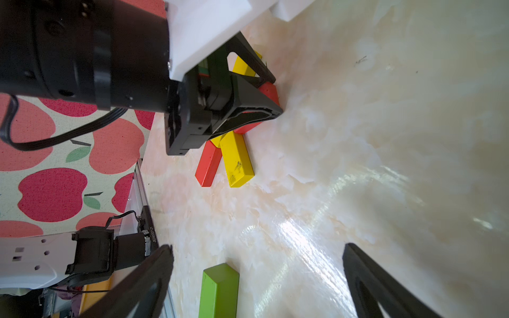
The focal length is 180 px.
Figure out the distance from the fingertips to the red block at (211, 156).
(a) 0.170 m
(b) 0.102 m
a
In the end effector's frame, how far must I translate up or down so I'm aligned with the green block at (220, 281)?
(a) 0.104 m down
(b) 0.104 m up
a
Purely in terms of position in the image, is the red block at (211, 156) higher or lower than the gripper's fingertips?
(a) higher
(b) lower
a
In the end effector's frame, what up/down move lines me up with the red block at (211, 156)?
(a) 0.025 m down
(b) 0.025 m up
a
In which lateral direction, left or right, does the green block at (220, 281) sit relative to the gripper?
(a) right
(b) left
b
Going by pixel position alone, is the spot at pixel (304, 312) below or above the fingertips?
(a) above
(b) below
b
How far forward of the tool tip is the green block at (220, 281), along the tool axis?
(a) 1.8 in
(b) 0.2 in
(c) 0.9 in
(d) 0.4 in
a
